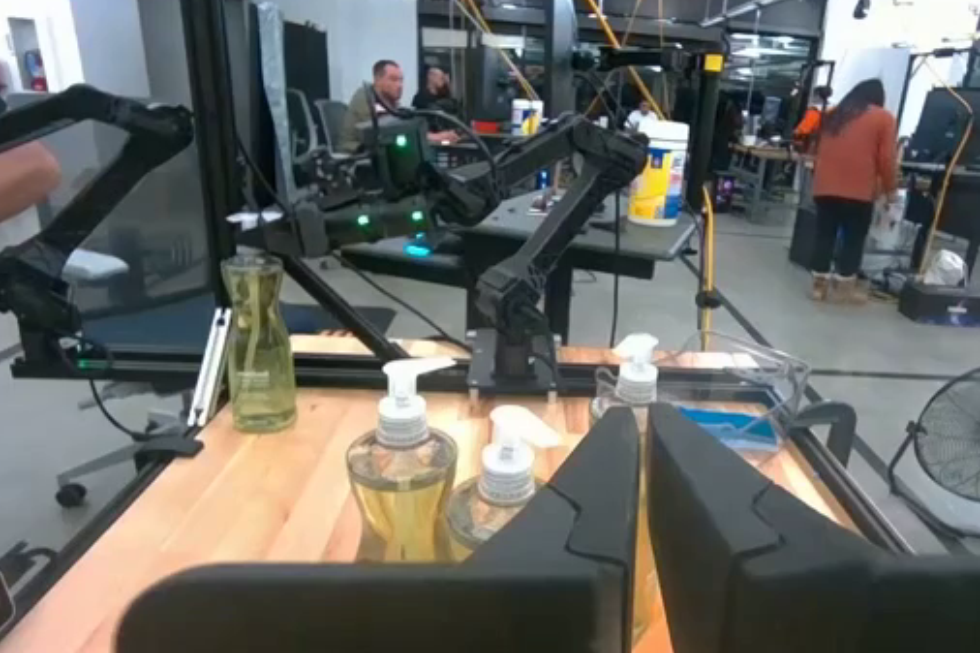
| physical length of the held bottle at (258, 343) | 212 mm |
| the held bottle at (258, 343) depth value | 708 mm |
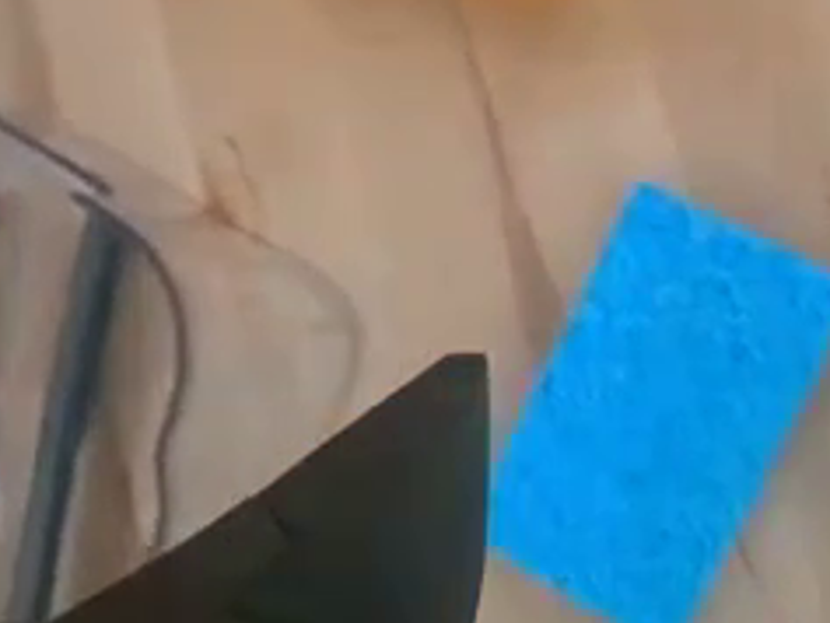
| physical length of the blue sponge at (674, 407) | 105 mm |
| the blue sponge at (674, 407) depth value | 288 mm |
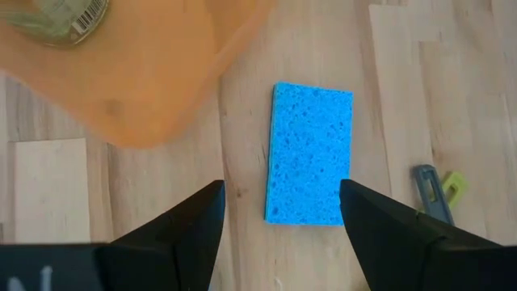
| the blue sponge at (310, 153) depth value | 193 mm |
